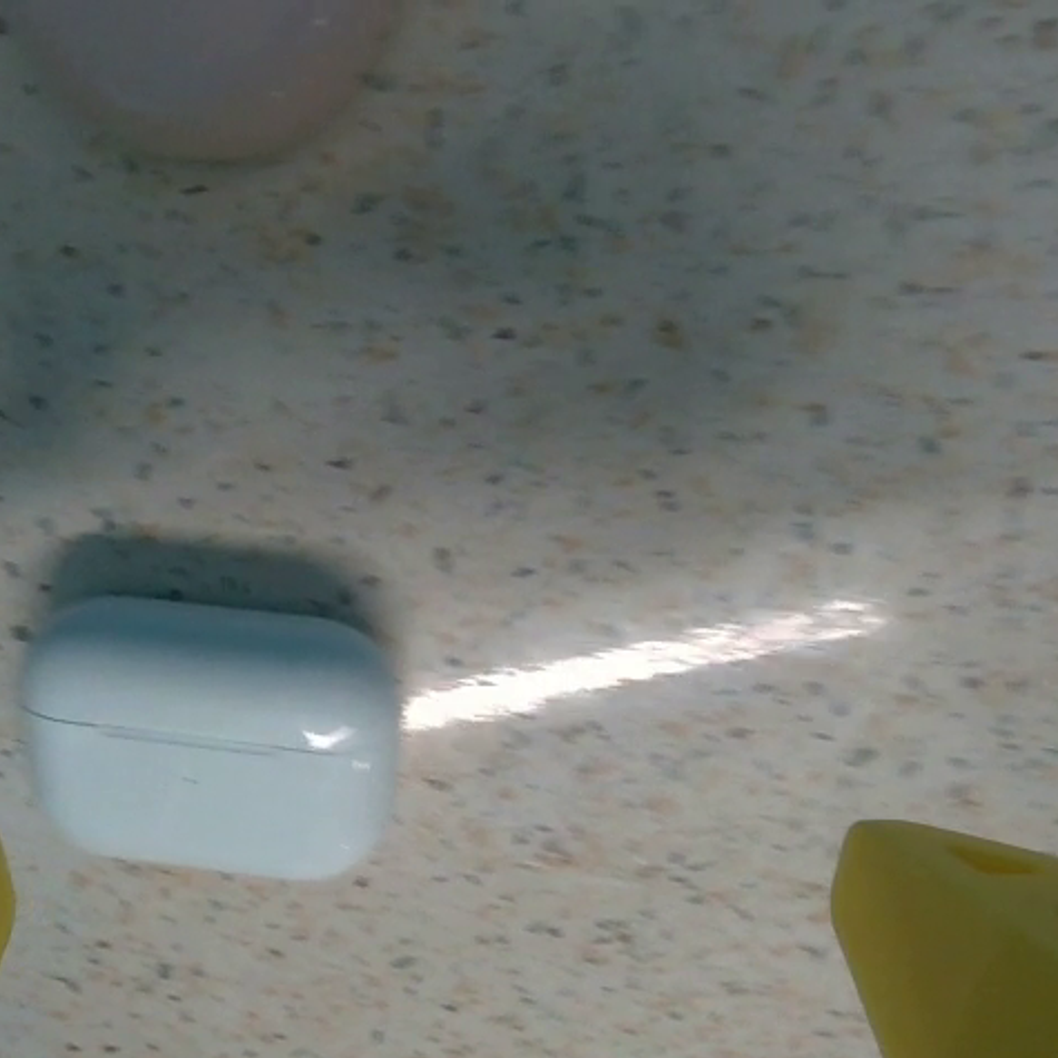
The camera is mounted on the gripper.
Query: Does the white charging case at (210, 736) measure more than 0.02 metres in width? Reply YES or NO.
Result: YES
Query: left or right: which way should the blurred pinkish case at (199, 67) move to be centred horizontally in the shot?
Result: right
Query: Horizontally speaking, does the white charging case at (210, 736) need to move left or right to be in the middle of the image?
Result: right
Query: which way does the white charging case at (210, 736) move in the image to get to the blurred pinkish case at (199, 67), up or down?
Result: up
